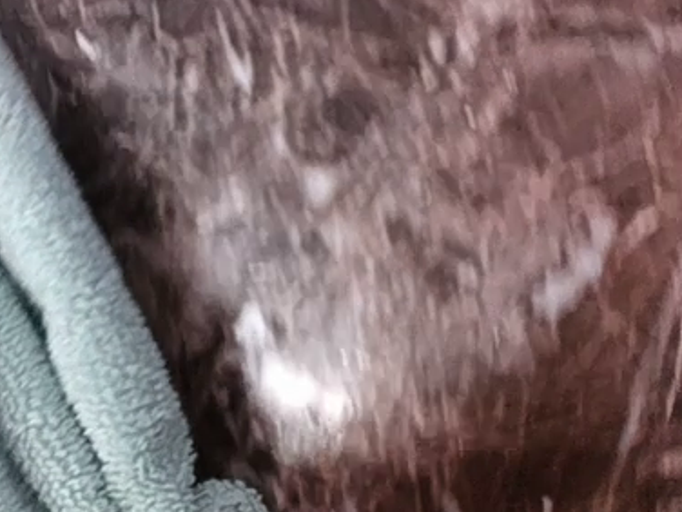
**Question:** the depth at pixel (160, 209)? Roughly is fine. Tell me briefly.
**Answer:** Its depth is about 4 in.

**Question:** dist pixel (532, 235) to pixel (160, 209)? Roughly is fine. Tell me briefly.
**Answer:** It comes to 2 in.

**Question:** How much more distant from the viewpoint is pixel (184, 353) than pixel (637, 86)? Roughly is fine. Tell me briefly.
**Answer:** That's about 1 in.

**Question:** Please give distance of pixel (624, 429) from pixel (354, 269). Roughly is fine. Tell me briefly.
**Answer:** Best guess: 2 in.

